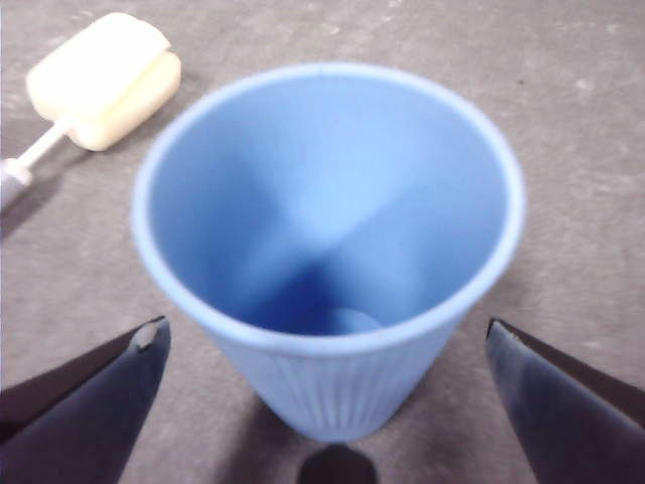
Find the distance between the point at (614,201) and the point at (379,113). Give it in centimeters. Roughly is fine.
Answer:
About 18 cm apart.
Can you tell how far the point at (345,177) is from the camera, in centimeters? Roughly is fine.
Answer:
Somewhere near 14 cm.
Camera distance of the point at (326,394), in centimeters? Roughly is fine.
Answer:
10 cm from the camera.
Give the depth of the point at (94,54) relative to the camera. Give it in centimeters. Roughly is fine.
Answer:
I'd estimate 25 cm.
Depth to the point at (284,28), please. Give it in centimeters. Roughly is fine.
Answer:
It's about 36 cm away.
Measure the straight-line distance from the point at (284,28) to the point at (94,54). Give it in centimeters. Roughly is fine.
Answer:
approx 16 cm
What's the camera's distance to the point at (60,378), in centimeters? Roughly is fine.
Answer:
It's 9 cm away.
